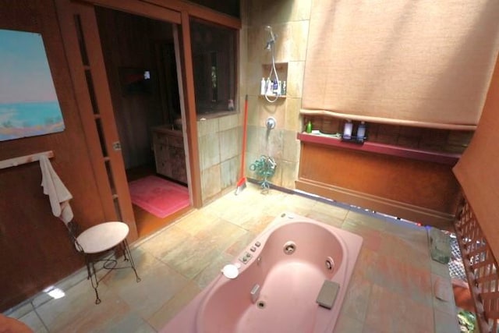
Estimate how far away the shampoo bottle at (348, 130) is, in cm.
256.6
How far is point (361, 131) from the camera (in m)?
2.512
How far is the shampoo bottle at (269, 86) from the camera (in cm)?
288.5
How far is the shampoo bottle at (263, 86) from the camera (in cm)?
291.3
